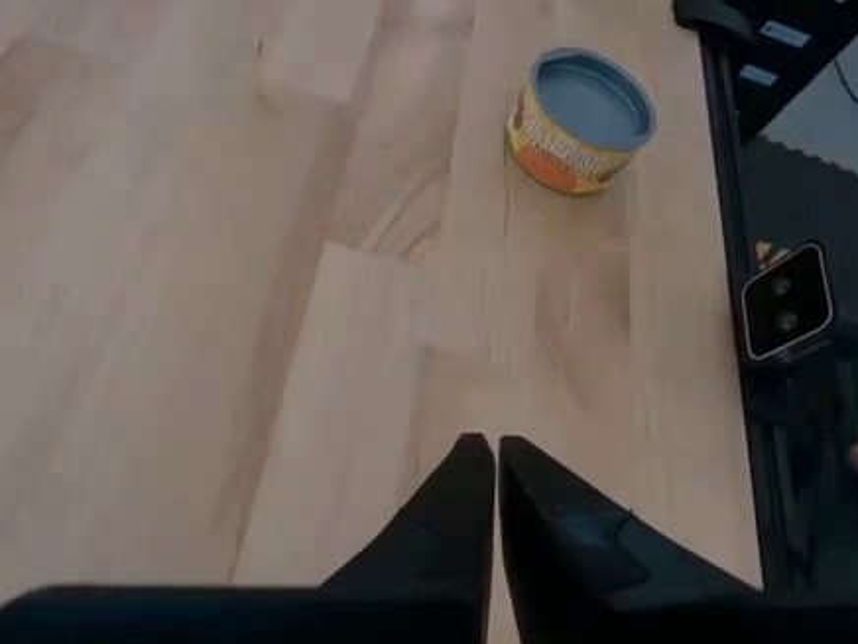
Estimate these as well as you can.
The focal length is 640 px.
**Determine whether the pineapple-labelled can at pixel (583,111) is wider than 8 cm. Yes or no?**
No

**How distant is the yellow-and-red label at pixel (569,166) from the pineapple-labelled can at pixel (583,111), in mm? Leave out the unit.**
28

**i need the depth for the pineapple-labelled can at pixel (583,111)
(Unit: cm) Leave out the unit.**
30.1

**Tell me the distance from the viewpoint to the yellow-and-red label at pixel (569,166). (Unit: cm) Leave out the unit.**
29.8

